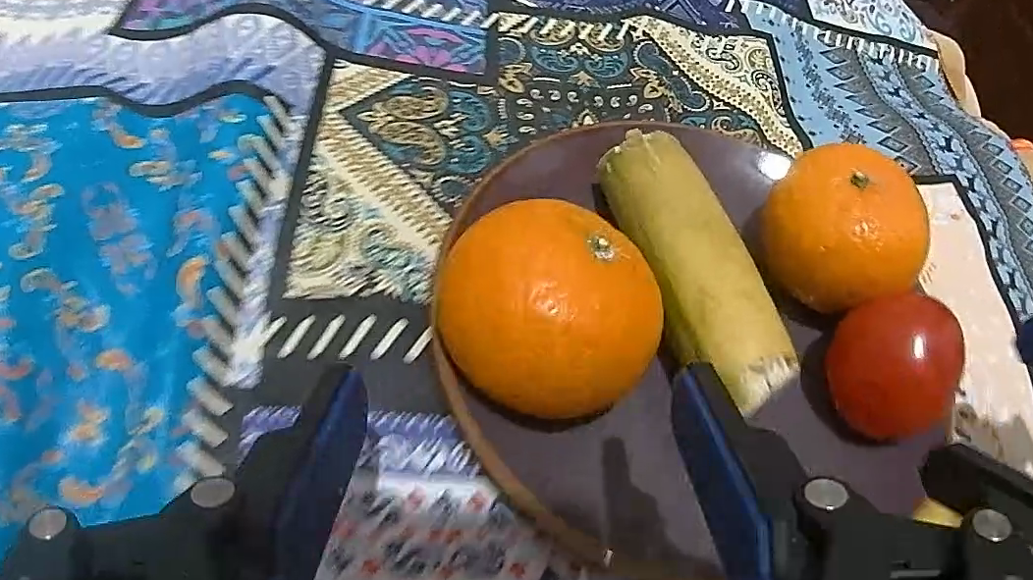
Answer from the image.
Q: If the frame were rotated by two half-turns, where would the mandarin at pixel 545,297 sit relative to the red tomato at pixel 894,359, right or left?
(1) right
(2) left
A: 2
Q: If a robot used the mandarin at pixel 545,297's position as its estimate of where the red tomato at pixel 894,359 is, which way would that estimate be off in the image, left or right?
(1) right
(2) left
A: 2
